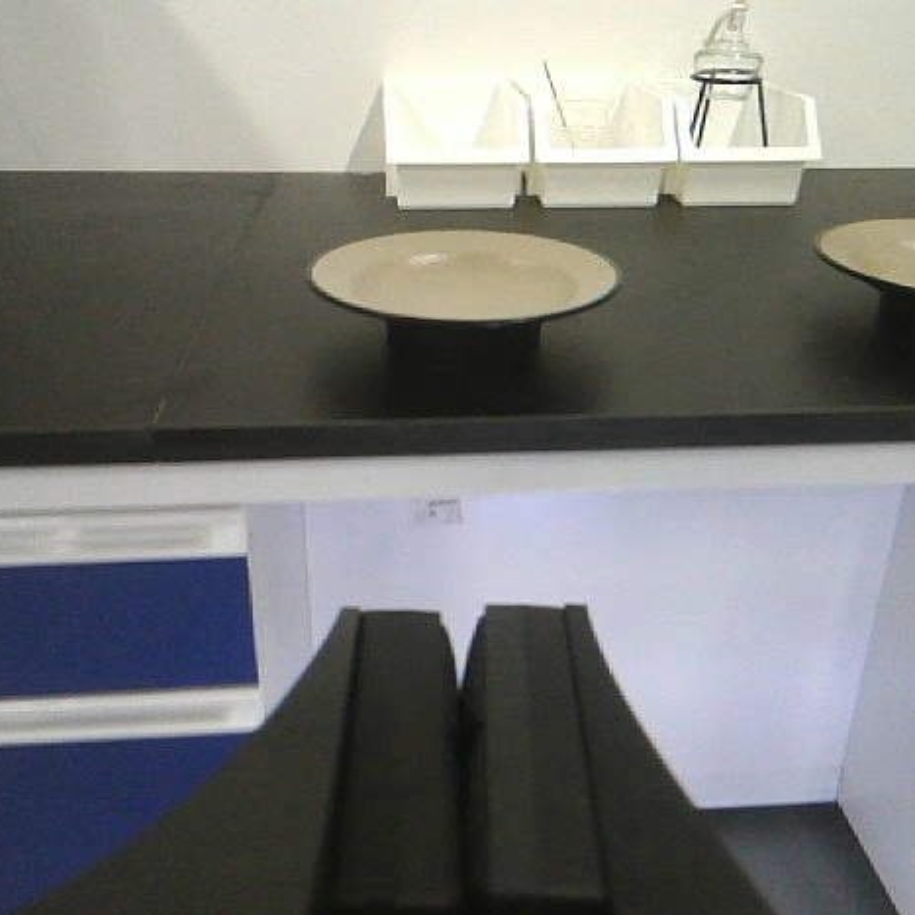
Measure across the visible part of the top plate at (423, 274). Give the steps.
Physical size ≈ 21.9 cm
Endpoints: (312, 269), (615, 283)
Size in the image = √((615 − 312)² + (283 − 269)²) = 303 px
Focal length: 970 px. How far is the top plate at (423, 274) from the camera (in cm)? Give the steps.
Distance = focal length × physical size ÷ size in the image = 970 × 21.9 ÷ 303 = 70.1 cm
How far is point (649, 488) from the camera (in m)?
0.635
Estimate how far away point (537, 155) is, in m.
1.046
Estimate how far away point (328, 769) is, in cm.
8.6
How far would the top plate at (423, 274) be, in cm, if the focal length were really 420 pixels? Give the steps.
Distance = focal length × physical size ÷ size in the image = 420 × 21.9 ÷ 303 = 30.4 cm
